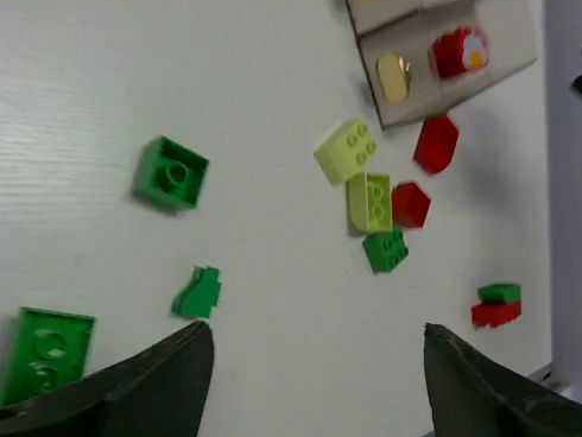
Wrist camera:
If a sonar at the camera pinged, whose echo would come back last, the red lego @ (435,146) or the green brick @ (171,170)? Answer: The red lego
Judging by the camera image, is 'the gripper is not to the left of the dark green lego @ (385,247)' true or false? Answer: False
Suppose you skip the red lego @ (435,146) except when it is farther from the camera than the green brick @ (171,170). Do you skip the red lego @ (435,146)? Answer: No
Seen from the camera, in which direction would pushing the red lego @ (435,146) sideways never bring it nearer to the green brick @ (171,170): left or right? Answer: Right
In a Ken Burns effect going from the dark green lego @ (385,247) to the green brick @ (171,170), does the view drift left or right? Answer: Left
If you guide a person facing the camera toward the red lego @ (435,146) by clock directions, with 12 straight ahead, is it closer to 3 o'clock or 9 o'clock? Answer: 9 o'clock
